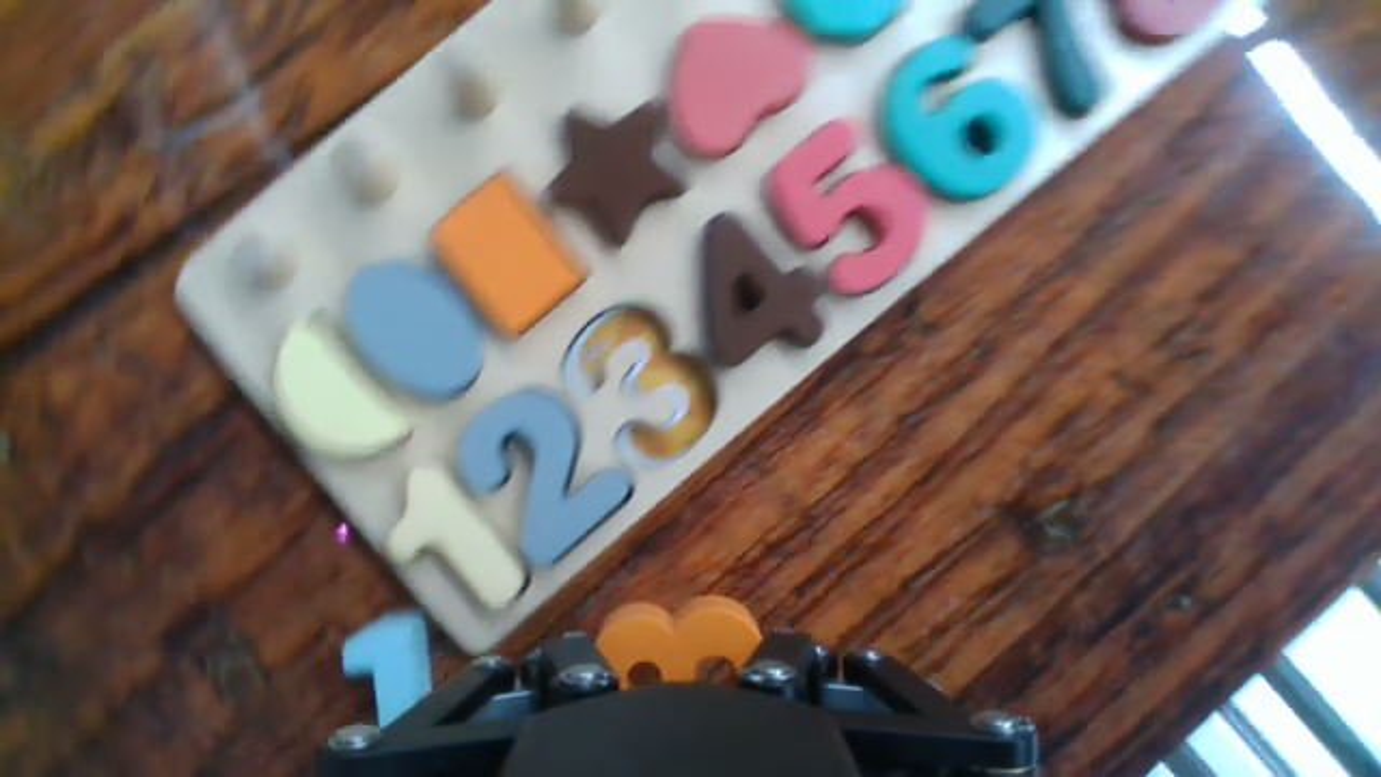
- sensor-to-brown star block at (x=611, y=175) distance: 11.0in
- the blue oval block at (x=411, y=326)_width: 1.8in
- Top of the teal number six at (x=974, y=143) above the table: 0.7in
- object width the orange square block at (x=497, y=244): 1.6in
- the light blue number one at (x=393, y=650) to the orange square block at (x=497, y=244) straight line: 4.7in
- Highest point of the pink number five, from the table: 0.7in
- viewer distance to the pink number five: 10.9in
